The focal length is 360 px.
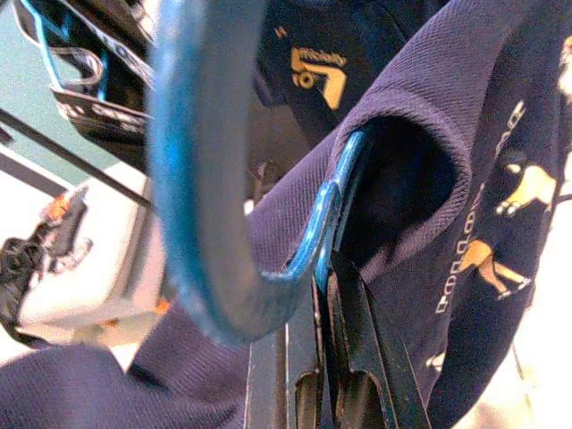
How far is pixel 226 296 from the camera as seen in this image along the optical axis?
2.61 inches

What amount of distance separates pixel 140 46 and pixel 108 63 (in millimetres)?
51

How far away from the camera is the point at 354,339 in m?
0.071

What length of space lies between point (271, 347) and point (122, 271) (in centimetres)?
106.9

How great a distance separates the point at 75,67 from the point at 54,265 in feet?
2.889

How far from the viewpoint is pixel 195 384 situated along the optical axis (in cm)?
10.6

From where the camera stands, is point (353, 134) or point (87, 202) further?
point (87, 202)

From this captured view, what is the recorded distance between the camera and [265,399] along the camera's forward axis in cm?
6.3

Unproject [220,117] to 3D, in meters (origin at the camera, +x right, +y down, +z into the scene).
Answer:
(-0.011, -0.016, 0.063)

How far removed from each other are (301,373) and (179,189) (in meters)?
0.040

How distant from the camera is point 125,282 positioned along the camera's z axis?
40.69 inches

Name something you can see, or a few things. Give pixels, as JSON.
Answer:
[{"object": "glossy blue hanger", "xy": [201, 179]}]

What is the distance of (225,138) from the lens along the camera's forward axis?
6.4cm

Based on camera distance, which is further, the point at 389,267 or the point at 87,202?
the point at 87,202

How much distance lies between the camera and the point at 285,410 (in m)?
0.061

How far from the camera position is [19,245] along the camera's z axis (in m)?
1.239

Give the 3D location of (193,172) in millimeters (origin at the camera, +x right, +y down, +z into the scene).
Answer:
(-16, -7, 62)

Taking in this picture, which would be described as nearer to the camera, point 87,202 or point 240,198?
point 240,198
